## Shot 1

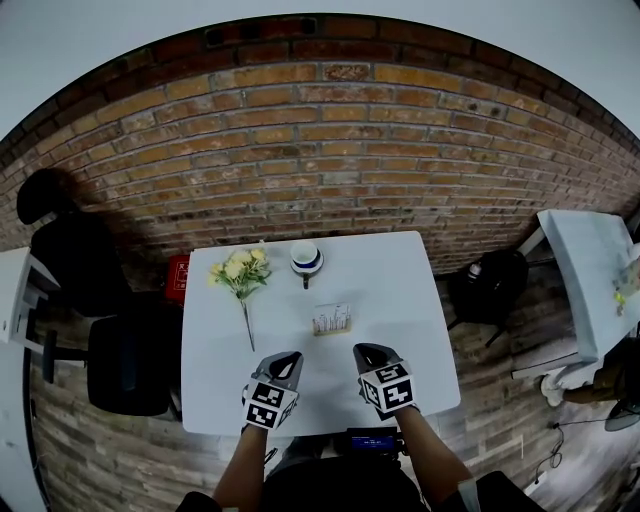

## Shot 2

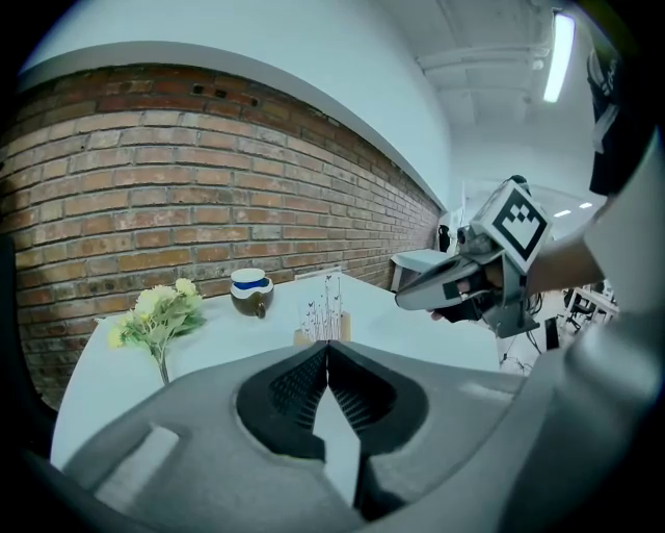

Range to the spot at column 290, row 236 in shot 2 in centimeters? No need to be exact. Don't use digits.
Sixty centimetres.
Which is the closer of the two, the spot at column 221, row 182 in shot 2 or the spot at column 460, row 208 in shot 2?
The spot at column 221, row 182 in shot 2.
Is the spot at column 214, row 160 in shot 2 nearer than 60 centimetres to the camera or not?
Yes.
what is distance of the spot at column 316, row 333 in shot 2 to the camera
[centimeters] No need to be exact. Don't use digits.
Twenty-three centimetres.
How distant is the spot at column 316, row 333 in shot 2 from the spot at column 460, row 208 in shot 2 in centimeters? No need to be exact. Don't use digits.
Three hundred thirty-six centimetres.
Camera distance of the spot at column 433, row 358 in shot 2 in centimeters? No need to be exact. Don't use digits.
Twenty-four centimetres.
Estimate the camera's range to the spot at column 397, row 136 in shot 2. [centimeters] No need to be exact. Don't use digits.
Seventy-three centimetres.
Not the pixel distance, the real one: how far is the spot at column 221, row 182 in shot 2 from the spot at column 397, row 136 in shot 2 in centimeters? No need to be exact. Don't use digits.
Ninety-five centimetres.
